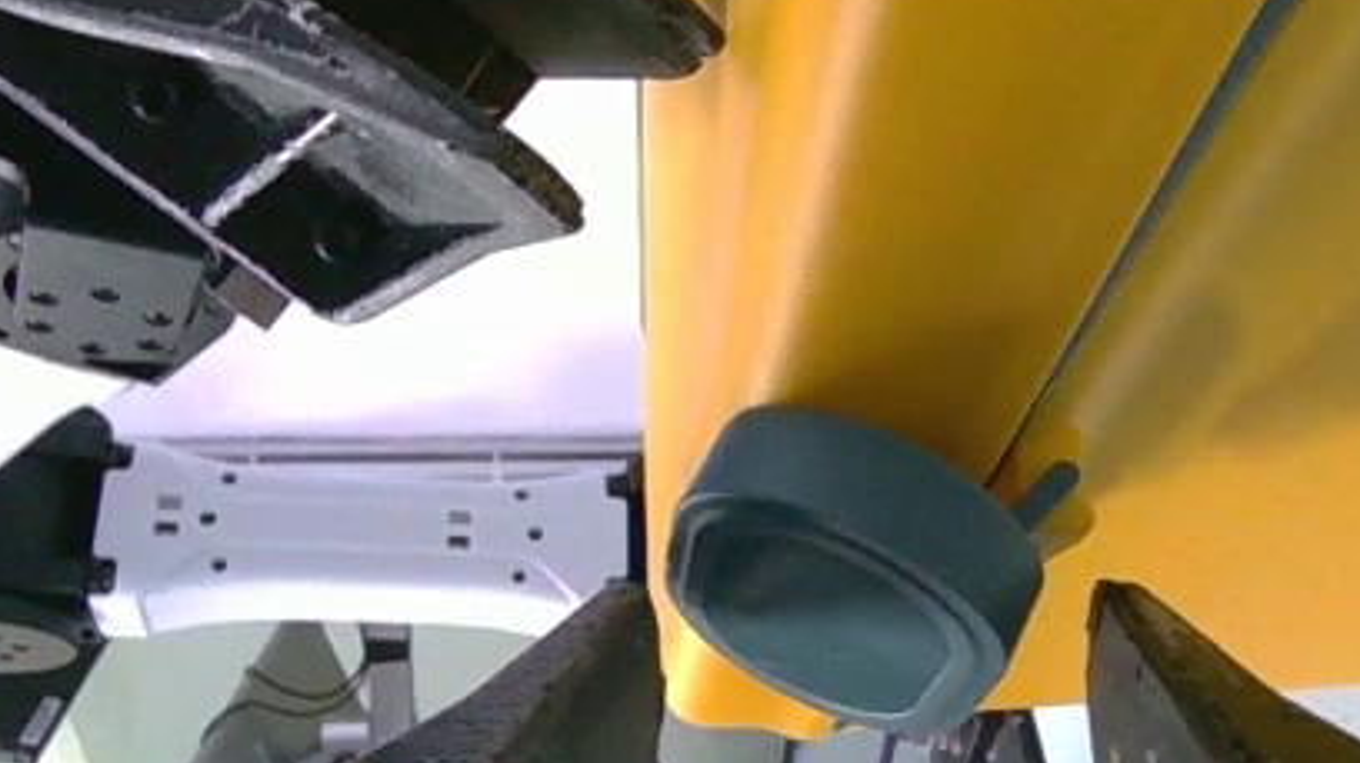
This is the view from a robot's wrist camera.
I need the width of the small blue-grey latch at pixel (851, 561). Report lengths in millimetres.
Roughly 32 mm.

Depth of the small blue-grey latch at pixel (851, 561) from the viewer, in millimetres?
Roughly 128 mm.

